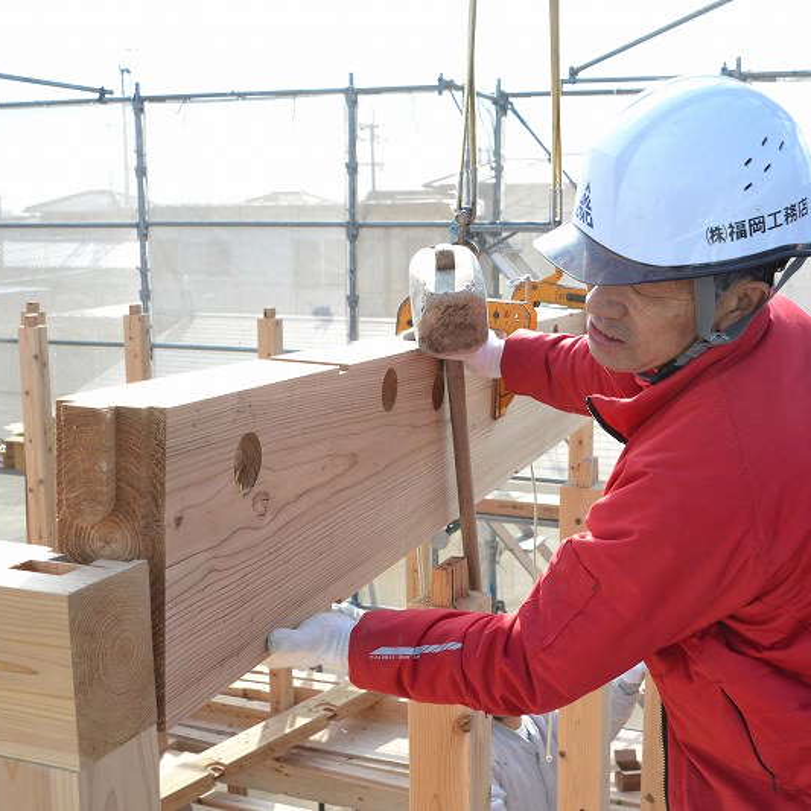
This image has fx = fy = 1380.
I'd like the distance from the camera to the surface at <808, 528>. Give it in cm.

150.1 centimetres

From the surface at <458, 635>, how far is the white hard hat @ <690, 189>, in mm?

560 millimetres

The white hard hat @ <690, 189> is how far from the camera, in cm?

154.2 centimetres

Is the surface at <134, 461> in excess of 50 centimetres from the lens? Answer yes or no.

Yes

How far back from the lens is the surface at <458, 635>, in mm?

1514 millimetres

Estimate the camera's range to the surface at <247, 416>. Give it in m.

1.361 metres

